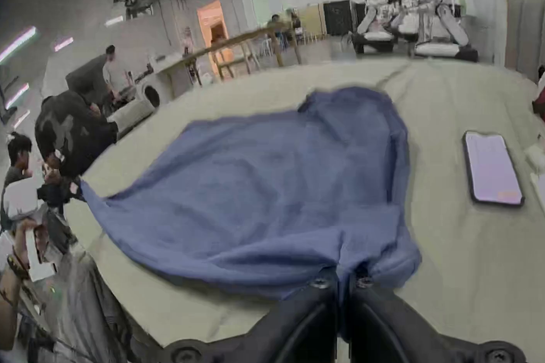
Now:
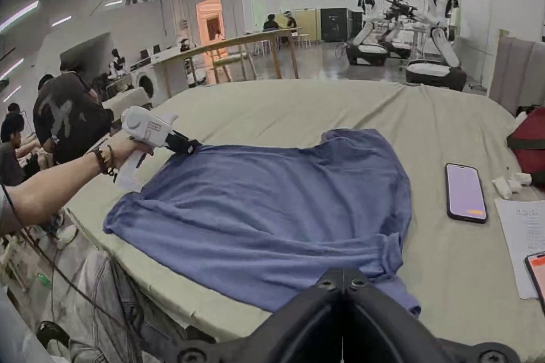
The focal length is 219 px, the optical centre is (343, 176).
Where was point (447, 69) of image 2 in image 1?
[456, 47]
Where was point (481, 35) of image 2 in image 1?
[488, 11]
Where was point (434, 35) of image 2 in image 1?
[440, 12]
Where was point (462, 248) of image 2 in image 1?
[495, 244]
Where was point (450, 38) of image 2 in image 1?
[457, 15]
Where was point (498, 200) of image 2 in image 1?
[534, 176]
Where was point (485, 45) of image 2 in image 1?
[493, 21]
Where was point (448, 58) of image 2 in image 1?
[456, 36]
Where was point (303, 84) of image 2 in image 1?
[303, 69]
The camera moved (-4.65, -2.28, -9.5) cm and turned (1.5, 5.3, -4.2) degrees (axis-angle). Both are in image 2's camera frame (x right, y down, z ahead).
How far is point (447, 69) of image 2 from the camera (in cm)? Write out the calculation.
Same point in image 1: (456, 47)
Lens distortion: too large to triangulate
Depth ≈ 207.6 cm
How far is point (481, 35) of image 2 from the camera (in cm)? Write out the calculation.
Same point in image 1: (488, 11)
Lens distortion: too large to triangulate
Depth ≈ 233.9 cm
